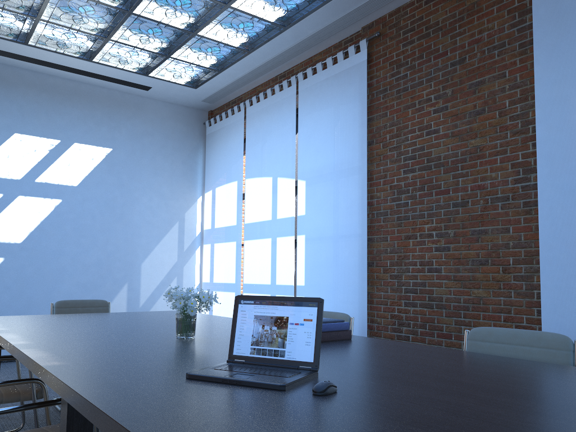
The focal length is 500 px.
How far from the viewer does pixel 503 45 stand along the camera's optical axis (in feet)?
13.9

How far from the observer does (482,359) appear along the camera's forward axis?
2240 millimetres

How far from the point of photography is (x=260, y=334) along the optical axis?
1.94 metres

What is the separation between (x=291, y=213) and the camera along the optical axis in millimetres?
6388

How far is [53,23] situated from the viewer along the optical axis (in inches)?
223

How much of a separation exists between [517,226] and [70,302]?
4.08m

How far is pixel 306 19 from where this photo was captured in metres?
5.49

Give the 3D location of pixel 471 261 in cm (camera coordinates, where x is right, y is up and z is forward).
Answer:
(161, -23, 436)

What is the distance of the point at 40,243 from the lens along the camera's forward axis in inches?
272

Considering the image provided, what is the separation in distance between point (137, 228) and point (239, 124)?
7.43ft

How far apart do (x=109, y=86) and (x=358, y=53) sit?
13.1 feet

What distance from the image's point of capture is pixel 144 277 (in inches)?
306

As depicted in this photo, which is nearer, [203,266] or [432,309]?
[432,309]

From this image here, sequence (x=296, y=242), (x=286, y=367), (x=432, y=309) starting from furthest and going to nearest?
(x=296, y=242)
(x=432, y=309)
(x=286, y=367)

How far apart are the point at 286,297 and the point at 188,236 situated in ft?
21.4

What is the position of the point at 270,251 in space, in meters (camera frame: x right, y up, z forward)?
(-0.24, -0.21, 6.71)

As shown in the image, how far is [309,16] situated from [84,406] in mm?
4990

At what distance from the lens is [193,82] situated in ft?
24.2

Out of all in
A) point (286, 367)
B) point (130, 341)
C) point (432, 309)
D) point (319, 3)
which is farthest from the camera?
point (319, 3)

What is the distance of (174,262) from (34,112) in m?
2.96

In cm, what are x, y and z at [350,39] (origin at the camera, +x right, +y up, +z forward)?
(73, 231, 584)

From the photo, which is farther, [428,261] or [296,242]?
[296,242]
